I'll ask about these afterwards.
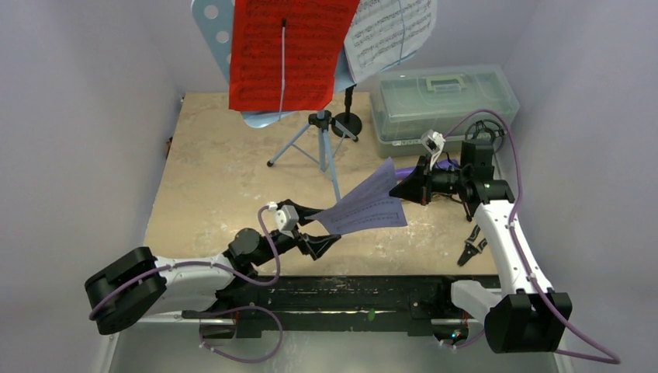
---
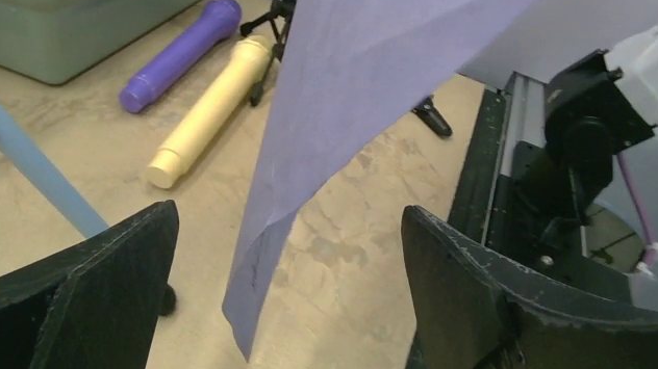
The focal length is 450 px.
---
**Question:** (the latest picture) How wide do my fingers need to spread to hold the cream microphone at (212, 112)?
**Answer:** ~3.4 cm

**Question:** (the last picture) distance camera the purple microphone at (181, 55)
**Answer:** ~48.9 cm

